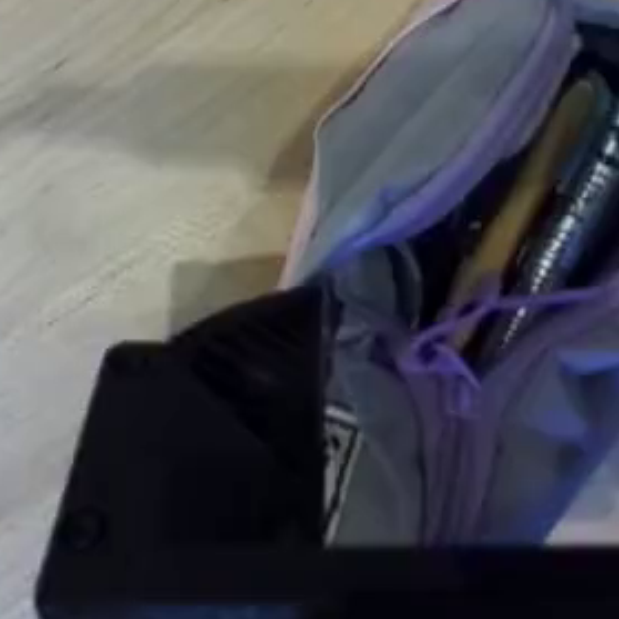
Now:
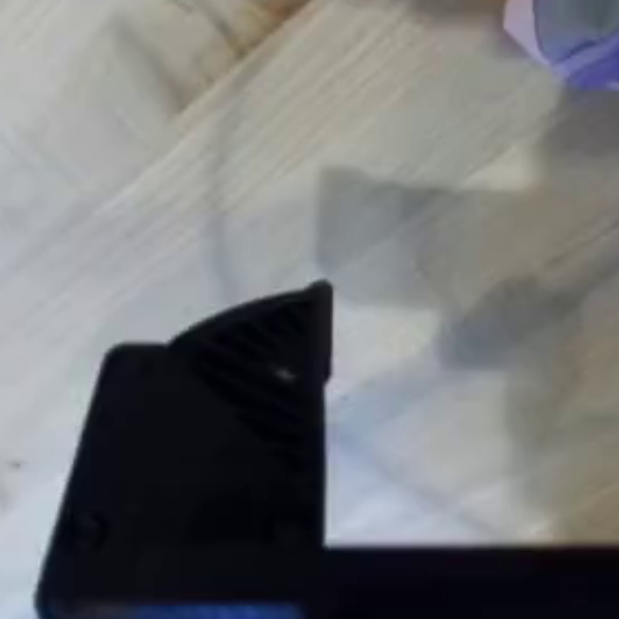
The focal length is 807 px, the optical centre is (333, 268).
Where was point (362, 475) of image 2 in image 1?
out of view
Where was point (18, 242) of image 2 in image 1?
out of view
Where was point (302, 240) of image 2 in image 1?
out of view
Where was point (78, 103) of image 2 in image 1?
out of view
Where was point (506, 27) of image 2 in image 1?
hidden
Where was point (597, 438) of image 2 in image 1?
out of view
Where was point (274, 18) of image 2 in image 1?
out of view
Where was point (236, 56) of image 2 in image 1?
out of view
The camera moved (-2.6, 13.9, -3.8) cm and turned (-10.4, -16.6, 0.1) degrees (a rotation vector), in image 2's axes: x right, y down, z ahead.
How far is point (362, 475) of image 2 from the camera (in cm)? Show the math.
Same point in image 1: out of view, so can't triangulate
Depth ≈ 35.5 cm
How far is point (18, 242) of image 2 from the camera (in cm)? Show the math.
Same point in image 1: out of view, so can't triangulate
Depth ≈ 36.3 cm
